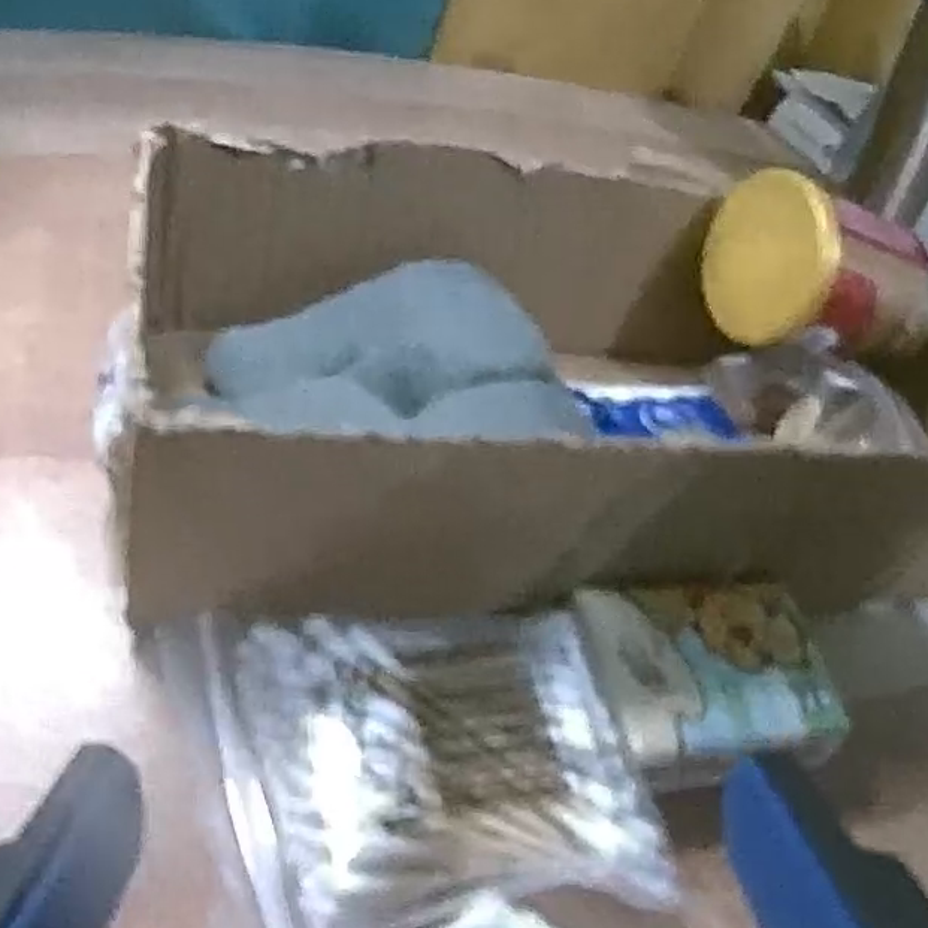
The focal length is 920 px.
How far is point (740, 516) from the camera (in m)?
0.202
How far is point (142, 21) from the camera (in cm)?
43.6
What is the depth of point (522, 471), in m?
0.172
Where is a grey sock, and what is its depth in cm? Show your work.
Location: (404, 350)
Edges: (204, 345), (550, 351)
Apparent size = √((550 - 204)² + (351 - 345)²) = 346 px
Actual size ≈ 9.5 cm
Depth = focal length × actual size / apparent size = 920 × 9.5 / 346 = 25.3 cm
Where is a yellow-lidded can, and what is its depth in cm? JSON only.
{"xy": [807, 260], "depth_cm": 24.3}
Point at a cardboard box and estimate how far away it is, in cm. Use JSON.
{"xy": [553, 516], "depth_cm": 18.5}
